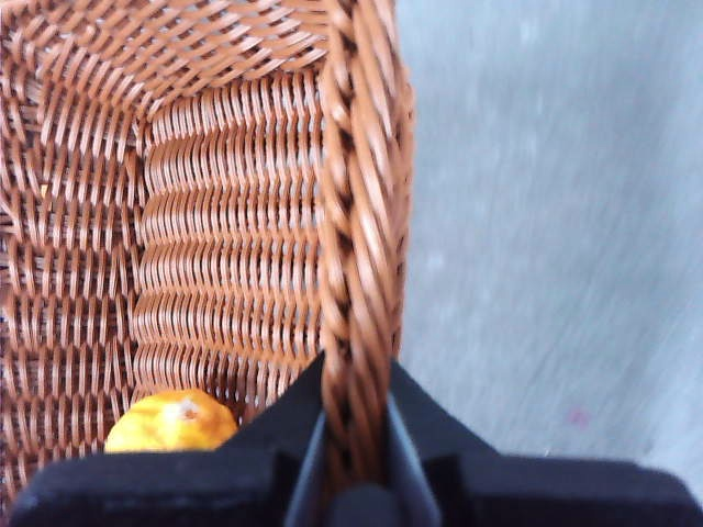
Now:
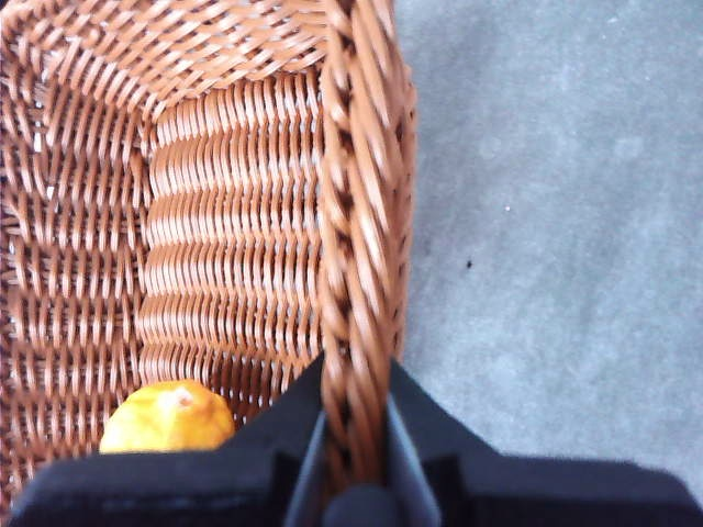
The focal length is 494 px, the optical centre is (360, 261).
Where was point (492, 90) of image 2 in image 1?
hidden
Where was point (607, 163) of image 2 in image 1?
[423, 269]
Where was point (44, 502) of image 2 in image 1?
on the gripper
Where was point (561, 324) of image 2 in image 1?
hidden
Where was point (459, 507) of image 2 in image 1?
on the gripper
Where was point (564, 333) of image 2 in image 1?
hidden
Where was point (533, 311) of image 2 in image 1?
hidden
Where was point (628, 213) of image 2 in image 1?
[433, 303]
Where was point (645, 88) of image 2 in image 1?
[446, 225]
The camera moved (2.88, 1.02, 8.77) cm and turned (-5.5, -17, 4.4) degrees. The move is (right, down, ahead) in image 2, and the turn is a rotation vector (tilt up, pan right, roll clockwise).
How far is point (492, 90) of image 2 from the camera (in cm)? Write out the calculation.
Same point in image 1: hidden, so can't triangulate
Estimated depth ~ 24.9 cm
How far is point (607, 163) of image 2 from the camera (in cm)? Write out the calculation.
Same point in image 1: (423, 269)
Lens distortion: small
With the camera's turn undone = (423, 269) rotated by (5.5, 17, -4.4) degrees = (582, 208)
Shift in y = 208 - 163 = 45 px
Pixels from centre = 208 - 261 = -53 px
Depth = (focal length * move down - pixels from centre * move ahead) / shift = (494 * 1.02 - (-53) * 8.77) / 45 = (503.88 - (-464.81)) / 45 = 968.69 / 45 = 21.5 cm
